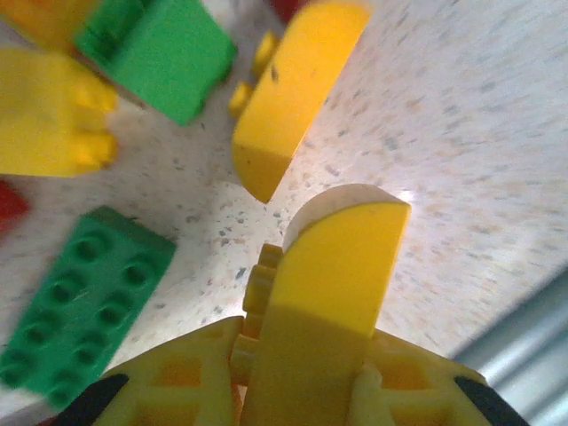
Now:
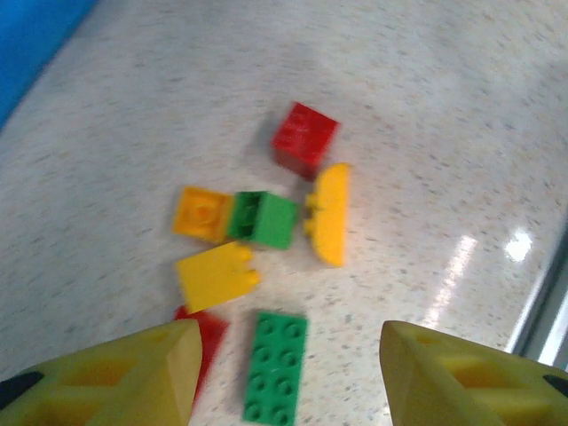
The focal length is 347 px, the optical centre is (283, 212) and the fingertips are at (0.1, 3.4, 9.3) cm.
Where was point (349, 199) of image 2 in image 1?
[332, 87]
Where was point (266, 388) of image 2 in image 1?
[53, 342]
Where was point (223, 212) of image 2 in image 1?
out of view
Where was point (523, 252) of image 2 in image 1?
[510, 275]
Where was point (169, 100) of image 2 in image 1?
out of view
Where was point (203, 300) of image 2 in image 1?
out of view
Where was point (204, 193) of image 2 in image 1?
out of view
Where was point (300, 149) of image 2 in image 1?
out of view
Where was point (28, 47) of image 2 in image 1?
out of view
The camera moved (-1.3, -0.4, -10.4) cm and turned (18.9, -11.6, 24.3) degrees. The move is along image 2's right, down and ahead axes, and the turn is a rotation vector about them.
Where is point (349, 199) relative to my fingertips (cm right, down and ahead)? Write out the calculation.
In image 1: (332, 87)
Lens distortion: small
Corrected for the turn = (332, 87) rotated by (-18.9, 11.6, -24.3) degrees = (368, 178)
Disparity in y = 178 - 199 = -21 px
Pixels from centre = 178 - 212 = -34 px
Depth = (focal length · move down - pixels from centre · move ahead) / disparity = (347 · (-0.4) - (-34) · (-10.4)) / (-21) = (-138.8 - 353.6) / (-21) = -492.4 / (-21) = 23.4 cm
Right of the camera = (x - centre x) · depth / focal length = (349 - 283) · 23.4 / 347 = 4.5 cm
Down from the camera = (y - centre y) · depth / focal length = (199 - 212) · 23.4 / 347 = -0.9 cm
From the fingertips = (right, down, depth) - fingertips = (4.5, -0.9, 23.4) - (0.1, 3.4, 9.3) = (4.4, -4.3, 14.1) cm
Would closing now pinch that exact spot? no
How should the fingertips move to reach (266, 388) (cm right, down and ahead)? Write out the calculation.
In image 1: (53, 342)
Lens distortion: small
Corrected for the turn = (53, 342) rotated by (-18.9, 11.6, -24.3) degrees = (206, 560)
Disparity in y = 560 - 388 = 172 px
Pixels from centre = 560 - 212 = 348 px
Depth = (focal length · move down - pixels from centre · move ahead) / disparity = (347 · (-0.4) - 348 · (-10.4)) / 172 = (-138.8 - (-3619.2)) / 172 = 3480.4 / 172 = 20.2 cm
Right of the camera = (x - centre x) · depth / focal length = (266 - 283) · 20.2 / 347 = -1.0 cm
Down from the camera = (y - centre y) · depth / focal length = (388 - 212) · 20.2 / 347 = 10.2 cm
From the fingertips = (right, down, depth) - fingertips = (-1.0, 10.2, 20.2) - (0.1, 3.4, 9.3) = (-1.1, 6.8, 10.9) cm
Would closing now pinch that exact spot? no
